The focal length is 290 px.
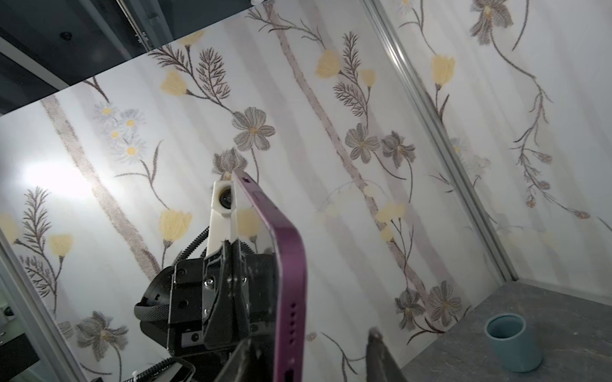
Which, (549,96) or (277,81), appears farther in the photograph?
(277,81)

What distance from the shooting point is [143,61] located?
2.287 feet

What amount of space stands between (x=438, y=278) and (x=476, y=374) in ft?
0.82

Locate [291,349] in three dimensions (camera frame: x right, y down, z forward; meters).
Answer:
(-0.004, 0.040, 0.079)

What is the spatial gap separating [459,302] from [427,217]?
24.3 cm

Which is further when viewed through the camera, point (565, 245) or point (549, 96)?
point (565, 245)

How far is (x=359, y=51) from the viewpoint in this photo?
802mm

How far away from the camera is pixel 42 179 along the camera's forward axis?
2.112 feet

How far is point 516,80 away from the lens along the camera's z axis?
58.6cm

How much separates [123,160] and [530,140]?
2.964 feet

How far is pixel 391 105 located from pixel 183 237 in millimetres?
633

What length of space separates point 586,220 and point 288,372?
30.29 inches

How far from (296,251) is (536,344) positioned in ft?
2.25

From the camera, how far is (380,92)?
0.81 meters

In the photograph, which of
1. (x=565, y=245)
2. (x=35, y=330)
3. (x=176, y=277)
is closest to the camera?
(x=176, y=277)

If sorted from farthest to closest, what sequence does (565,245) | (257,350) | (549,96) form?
(565,245)
(549,96)
(257,350)

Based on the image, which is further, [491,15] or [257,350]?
[491,15]

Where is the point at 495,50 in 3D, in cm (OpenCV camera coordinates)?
(39.1, -27.2, 59.4)

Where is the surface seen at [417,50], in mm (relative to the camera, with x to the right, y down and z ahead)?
(296, -349, 768)

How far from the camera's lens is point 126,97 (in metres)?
0.69

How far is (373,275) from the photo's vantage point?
2.569 feet

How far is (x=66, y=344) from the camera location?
629 mm

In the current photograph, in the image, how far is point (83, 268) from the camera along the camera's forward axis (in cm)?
64.7
